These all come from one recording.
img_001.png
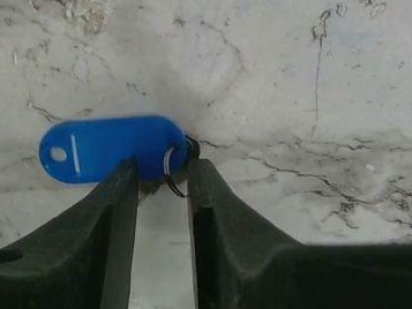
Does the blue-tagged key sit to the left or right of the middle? left
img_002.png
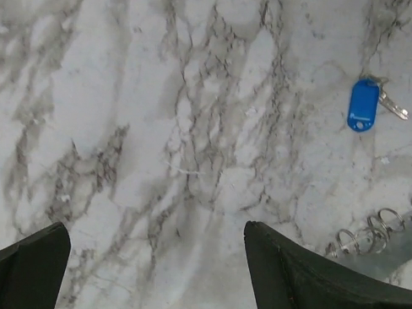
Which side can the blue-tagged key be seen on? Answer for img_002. right
